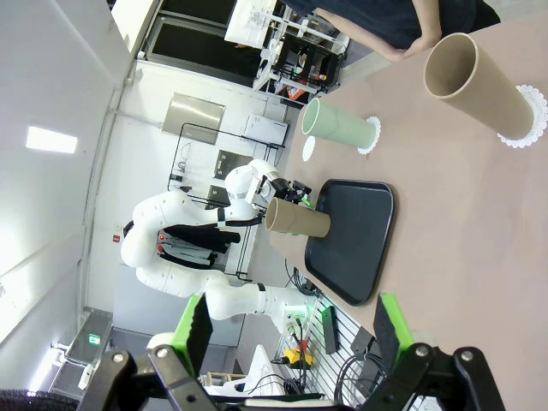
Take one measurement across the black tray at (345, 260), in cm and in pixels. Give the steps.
Physical size ≈ 26.5 cm
Opposite edges: (335, 292), (362, 181)
Size in the image = √((362 - 335)² + (292 - 181)²) = 114 px
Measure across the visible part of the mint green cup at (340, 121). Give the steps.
Physical size ≈ 7.1 cm
Opposite edges: (335, 140), (343, 110)
Size in the image = √((343 - 335)² + (140 - 110)²) = 31 px
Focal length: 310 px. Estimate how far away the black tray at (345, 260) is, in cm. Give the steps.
Depth = focal length · physical size / size in the image = 310 · 26.5 / 114 = 72.1 cm
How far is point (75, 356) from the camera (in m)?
3.343
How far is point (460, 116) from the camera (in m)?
0.434
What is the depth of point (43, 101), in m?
2.103
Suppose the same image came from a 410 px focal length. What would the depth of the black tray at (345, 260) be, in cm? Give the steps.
Depth = focal length · physical size / size in the image = 410 · 26.5 / 114 = 95.3 cm
